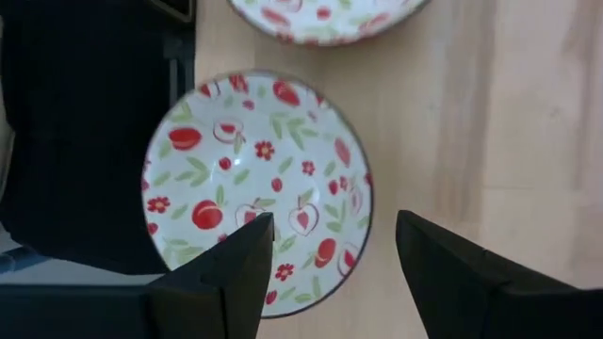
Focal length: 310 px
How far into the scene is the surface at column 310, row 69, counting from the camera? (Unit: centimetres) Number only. 18.8
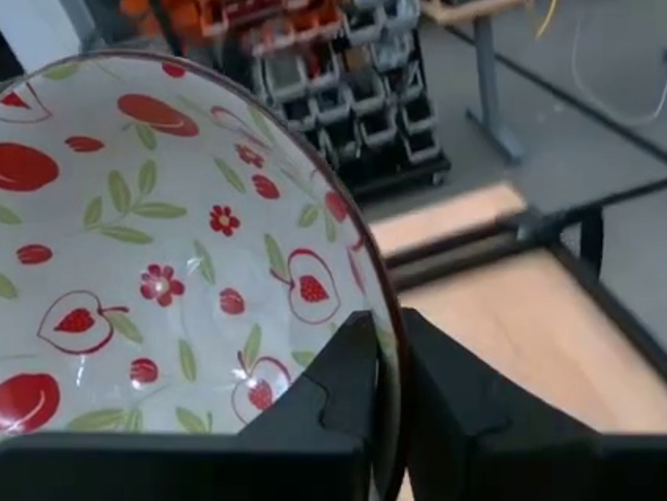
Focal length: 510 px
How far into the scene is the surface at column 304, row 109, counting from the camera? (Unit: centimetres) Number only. 255.3
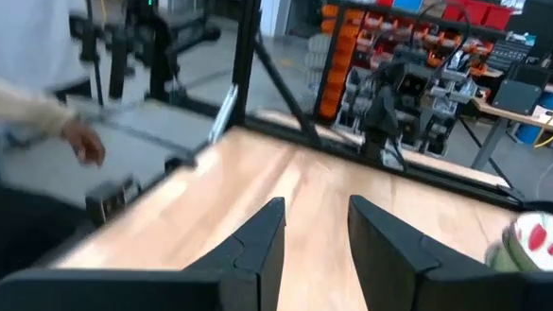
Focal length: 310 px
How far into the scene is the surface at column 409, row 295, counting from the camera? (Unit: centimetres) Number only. 6.0
